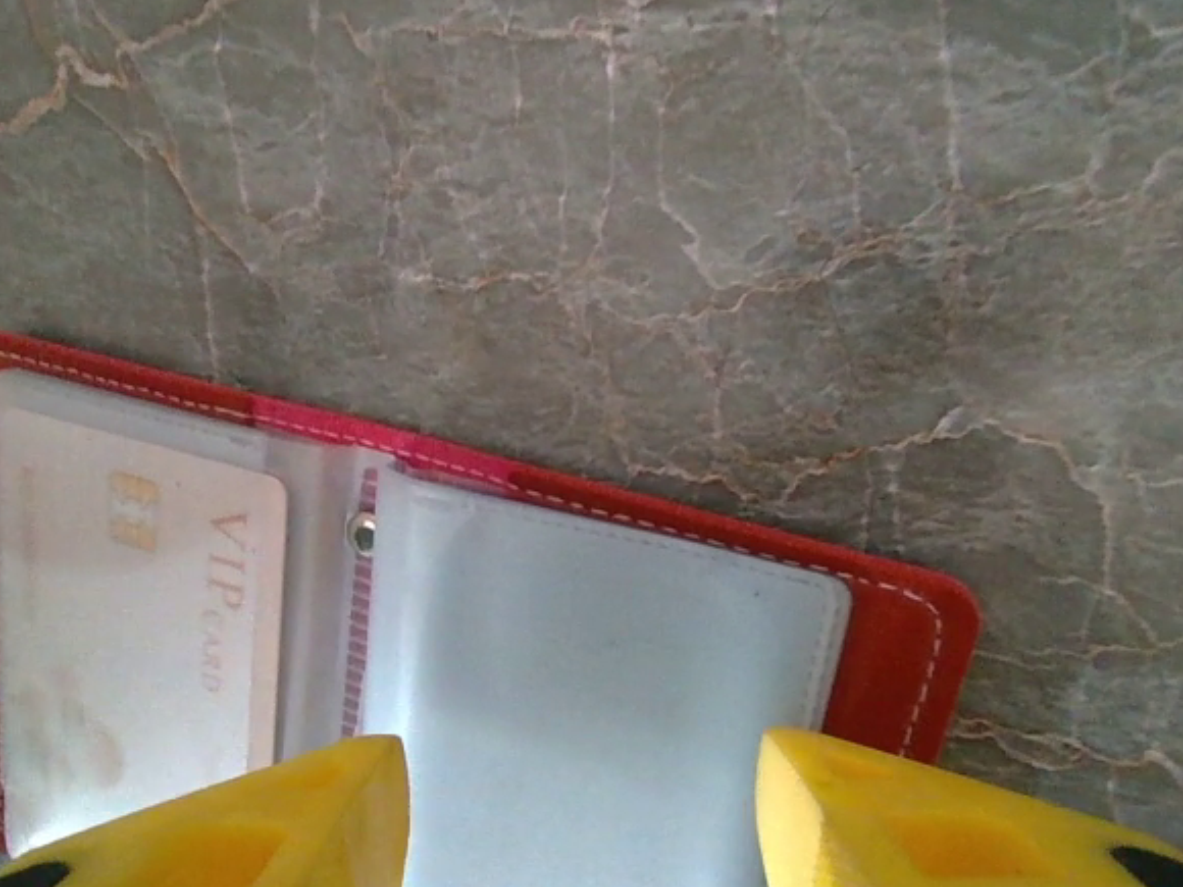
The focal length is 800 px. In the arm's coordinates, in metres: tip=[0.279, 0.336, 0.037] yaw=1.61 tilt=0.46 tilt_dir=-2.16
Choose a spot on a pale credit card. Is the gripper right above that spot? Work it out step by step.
Pale credit card: at (139, 553)
Spot straight below the gripper: (614, 716)
Error right in the image ≈ -0.074 m
Error up in the image ≈ 0.017 m
Image right, in the arm's axes = (cos(yaw), sin(yaw)) = (cos(1.61), sin(1.61)) = (-0.039, 0.999)
Image up, in the arm's axes = (-sin(yaw), cos(yaw)) = (-0.999, -0.039)
Move = error right × image right + error up × image up = -0.074 × (-0.039, 0.999) + 0.017 × (-0.999, -0.039) = (-0.014, -0.075) m
New position = tip + move = (0.279, 0.336) + (-0.014, -0.075) = (0.265, 0.261) m
Distance to move = √((-0.014)² + (-0.075)²) = 0.076 m
Lined up (within 0.02 m)? 0.076 ≥ 0.02, so no
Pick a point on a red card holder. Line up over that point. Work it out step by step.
Red card holder: at (914, 616)
Spot straight below the gripper: (614, 716)
Error right in the image ≈ 0.036 m
Error up in the image ≈ 0.018 m
Image right, in the arm's axes = (cos(yaw), sin(yaw)) = (cos(1.61), sin(1.61)) = (-0.039, 0.999)
Image up, in the arm's axes = (-sin(yaw), cos(yaw)) = (-0.999, -0.039)
Move = error right × image right + error up × image up = 0.036 × (-0.039, 0.999) + 0.018 × (-0.999, -0.039) = (-0.019, 0.035) m
New position = tip + move = (0.279, 0.336) + (-0.019, 0.035) = (0.260, 0.371) m
Distance to move = √((-0.019)² + 0.035²) = 0.040 m
Lined up already (within 0.02 m)? 0.040 ≥ 0.02, so no
